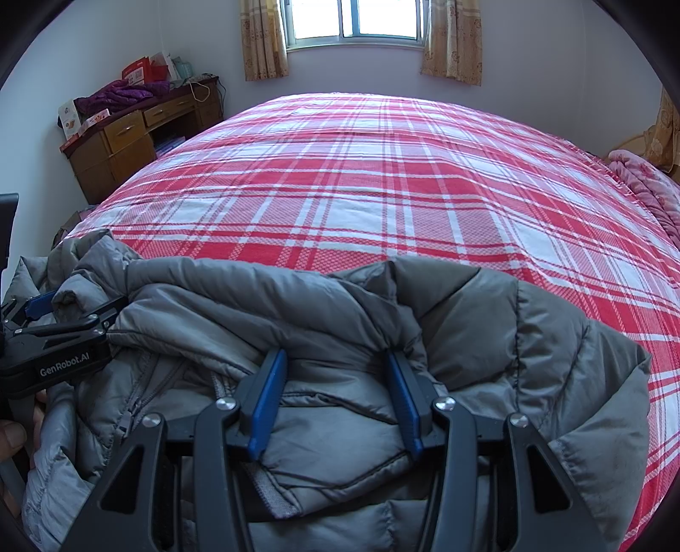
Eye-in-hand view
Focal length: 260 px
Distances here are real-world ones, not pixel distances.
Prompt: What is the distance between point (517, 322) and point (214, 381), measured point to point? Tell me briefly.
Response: I'd say 145 millimetres.

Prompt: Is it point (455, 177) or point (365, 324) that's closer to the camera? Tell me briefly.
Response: Pretty sure it's point (365, 324).

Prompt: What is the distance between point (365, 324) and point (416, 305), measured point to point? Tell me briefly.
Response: That's roughly 26 millimetres.

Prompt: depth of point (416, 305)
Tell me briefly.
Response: Roughly 119 millimetres from the viewpoint.

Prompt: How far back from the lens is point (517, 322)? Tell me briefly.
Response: Roughly 102 millimetres.

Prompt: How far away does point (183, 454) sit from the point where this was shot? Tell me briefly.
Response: Close to 64 millimetres.

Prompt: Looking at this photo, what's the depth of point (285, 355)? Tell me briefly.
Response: I'd say 114 millimetres.

